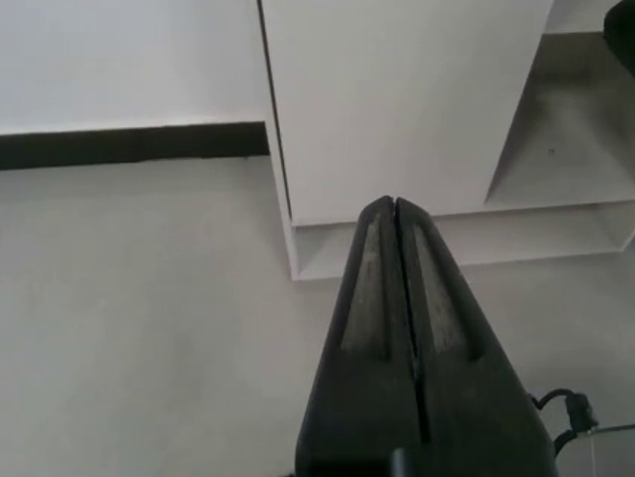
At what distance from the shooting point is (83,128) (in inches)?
29.11

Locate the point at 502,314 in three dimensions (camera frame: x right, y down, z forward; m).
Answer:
(0.239, 0.098, 0.604)

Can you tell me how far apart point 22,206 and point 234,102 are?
0.338 m

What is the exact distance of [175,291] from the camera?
63.4cm

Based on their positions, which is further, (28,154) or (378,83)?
(28,154)

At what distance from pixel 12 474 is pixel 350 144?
47.5 centimetres

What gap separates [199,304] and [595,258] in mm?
551

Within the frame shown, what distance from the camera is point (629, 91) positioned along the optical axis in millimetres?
587

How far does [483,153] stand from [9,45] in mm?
602

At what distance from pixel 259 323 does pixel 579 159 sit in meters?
0.457

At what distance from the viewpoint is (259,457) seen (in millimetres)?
512

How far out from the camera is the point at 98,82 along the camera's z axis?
0.683 metres

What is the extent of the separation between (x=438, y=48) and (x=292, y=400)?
15.54 inches

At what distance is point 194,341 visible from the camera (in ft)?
1.943

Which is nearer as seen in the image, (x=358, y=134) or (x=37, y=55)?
(x=358, y=134)

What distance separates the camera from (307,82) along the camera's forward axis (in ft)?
1.341

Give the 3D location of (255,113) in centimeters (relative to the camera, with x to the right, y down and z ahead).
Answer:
(-9.1, -18.8, 73.5)

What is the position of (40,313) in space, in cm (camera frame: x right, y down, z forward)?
(-33.7, 9.2, 61.8)

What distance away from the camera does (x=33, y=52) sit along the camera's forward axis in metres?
0.647

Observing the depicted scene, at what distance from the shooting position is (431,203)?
54.5cm
